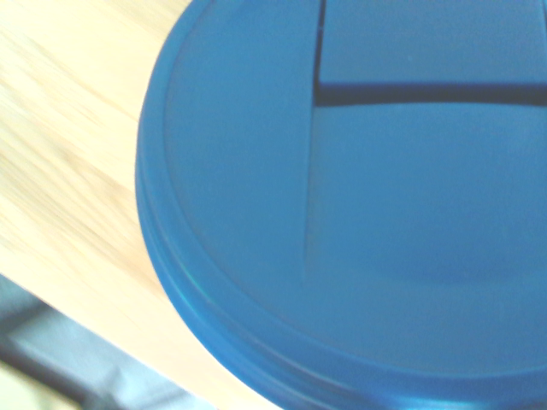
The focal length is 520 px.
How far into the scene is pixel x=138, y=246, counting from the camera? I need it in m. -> 0.392m, roughly.
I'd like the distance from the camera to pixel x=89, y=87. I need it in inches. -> Its depth is about 15.1in.
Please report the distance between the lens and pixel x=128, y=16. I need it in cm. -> The camera is 38.4cm from pixel x=128, y=16.
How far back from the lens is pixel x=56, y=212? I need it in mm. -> Approximately 387mm.
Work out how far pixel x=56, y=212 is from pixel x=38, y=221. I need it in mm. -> Roughly 15mm.
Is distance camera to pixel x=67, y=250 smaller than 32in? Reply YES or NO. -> YES
